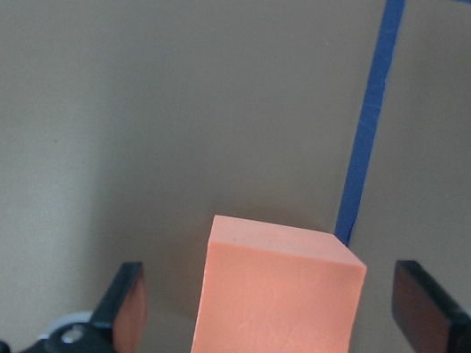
the orange block seen at (282, 286) from gripper fingertips: 0.7 centimetres
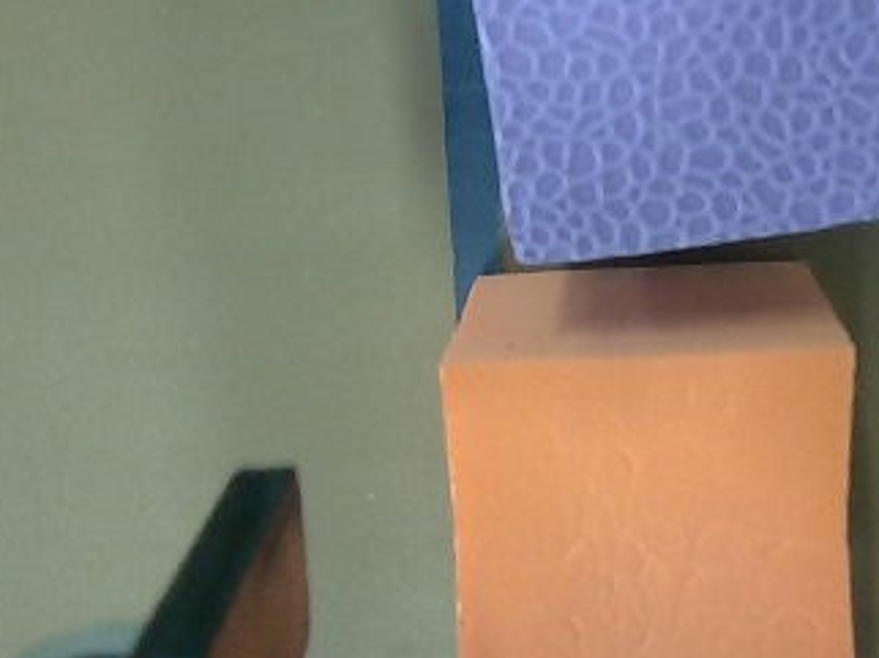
the orange block seen at (645, 421) from gripper fingertips: 2.9 centimetres
